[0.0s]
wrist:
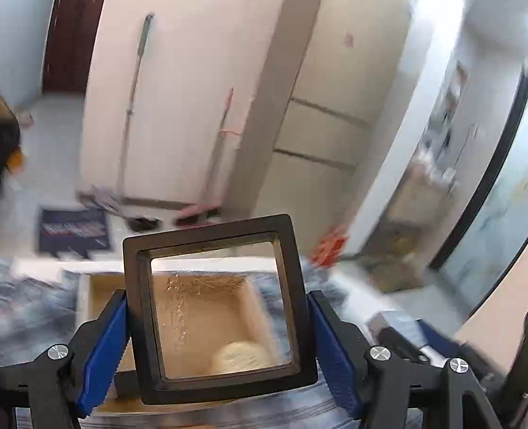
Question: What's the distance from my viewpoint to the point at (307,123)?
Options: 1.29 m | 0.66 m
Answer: 1.29 m

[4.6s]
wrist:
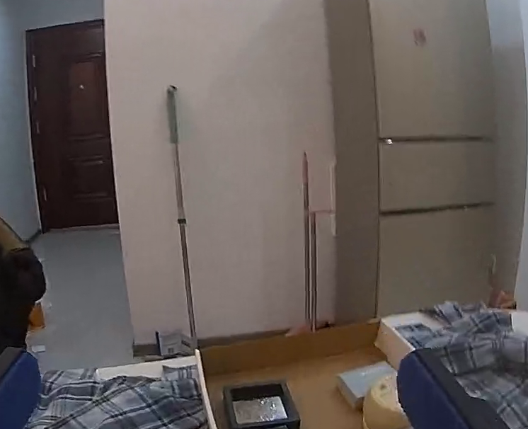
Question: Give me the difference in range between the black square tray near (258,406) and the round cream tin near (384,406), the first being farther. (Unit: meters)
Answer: 0.06 m

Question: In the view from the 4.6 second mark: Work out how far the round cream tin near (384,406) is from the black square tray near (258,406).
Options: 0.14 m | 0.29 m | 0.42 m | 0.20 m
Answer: 0.14 m

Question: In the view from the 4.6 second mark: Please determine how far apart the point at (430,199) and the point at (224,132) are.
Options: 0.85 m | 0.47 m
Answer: 0.85 m

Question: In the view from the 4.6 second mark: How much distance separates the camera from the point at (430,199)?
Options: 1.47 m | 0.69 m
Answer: 1.47 m

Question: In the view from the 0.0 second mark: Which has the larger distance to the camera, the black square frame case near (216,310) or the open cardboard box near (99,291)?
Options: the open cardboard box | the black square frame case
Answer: the open cardboard box

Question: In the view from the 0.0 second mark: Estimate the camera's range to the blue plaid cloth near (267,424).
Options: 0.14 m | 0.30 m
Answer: 0.30 m

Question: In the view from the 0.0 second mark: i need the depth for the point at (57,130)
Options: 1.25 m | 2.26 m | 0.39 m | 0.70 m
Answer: 2.26 m

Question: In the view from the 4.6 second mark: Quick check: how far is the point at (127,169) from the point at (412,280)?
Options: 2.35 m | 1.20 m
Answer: 1.20 m

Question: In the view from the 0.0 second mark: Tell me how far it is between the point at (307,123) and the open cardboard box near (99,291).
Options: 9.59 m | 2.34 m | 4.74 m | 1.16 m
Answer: 1.16 m

